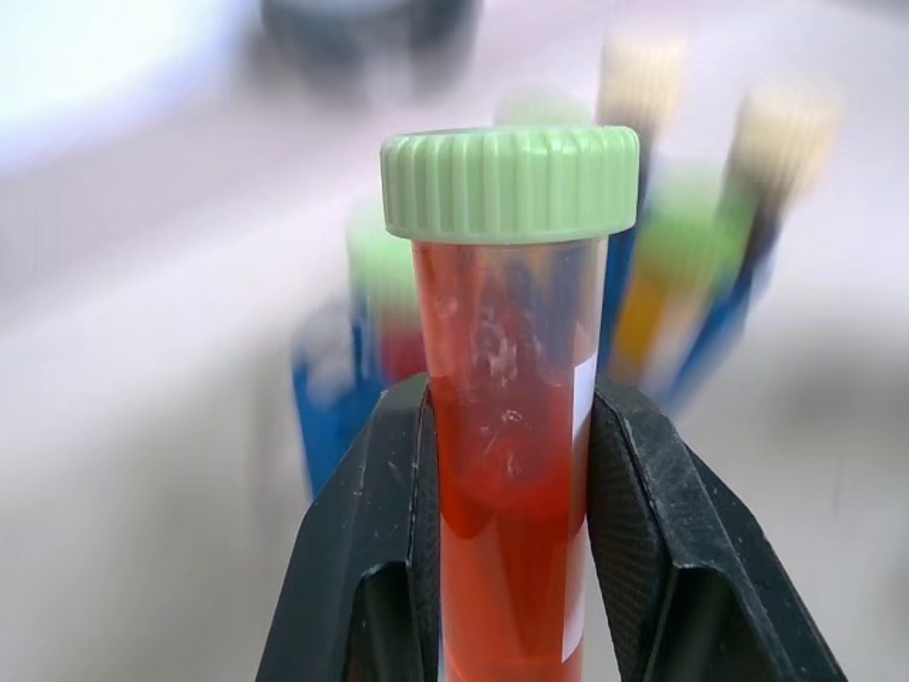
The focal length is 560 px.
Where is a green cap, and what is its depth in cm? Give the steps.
Pixel: (490, 185)
Edges: (382, 185), (637, 185)
Size in the image = 637 - 382 = 255 px
Actual size: about 3.3 cm
Distance from the camera = focal length * actual size / size in the image = 560 * 3.3 / 255 = 7.2 cm
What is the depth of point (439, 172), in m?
0.07
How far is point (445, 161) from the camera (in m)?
0.07
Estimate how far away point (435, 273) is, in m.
0.08
